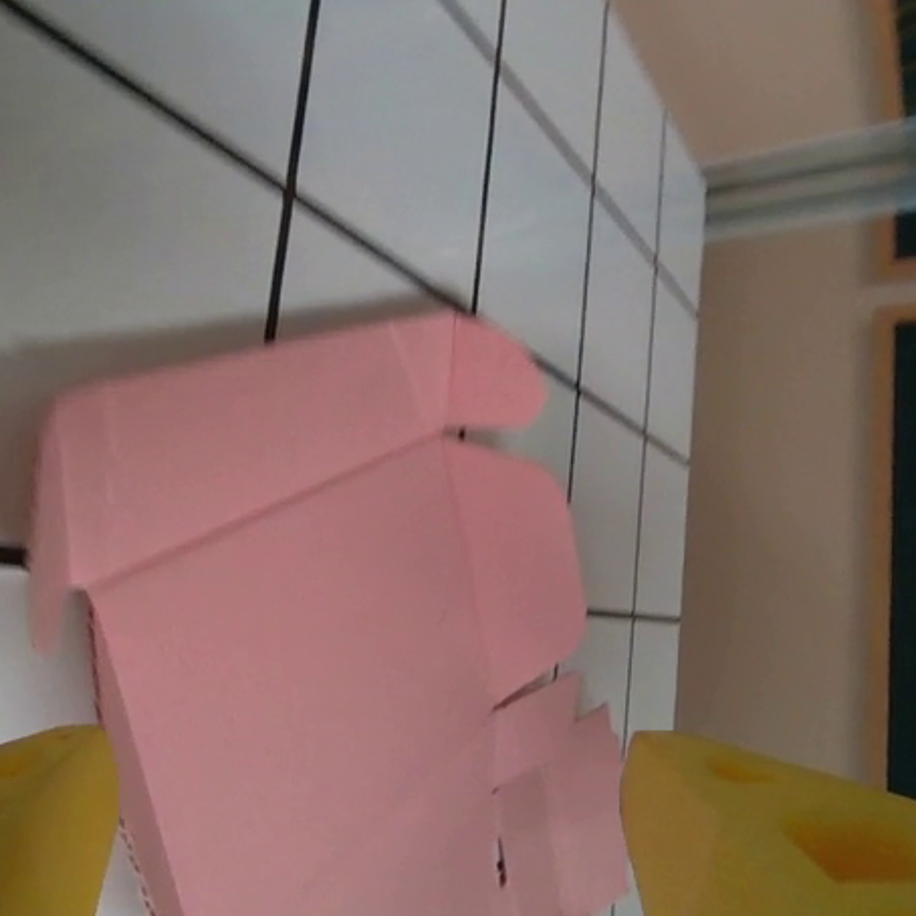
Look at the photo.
Along the line the hand is pointing, how far ahead of the fingertips does the paper box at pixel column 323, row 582 lie? Tell me briefly.
Still 4.5 inches.
What's the sideways correction so the jaws line up with the paper box? Tell me briefly.
Just about 0.4 inches left.
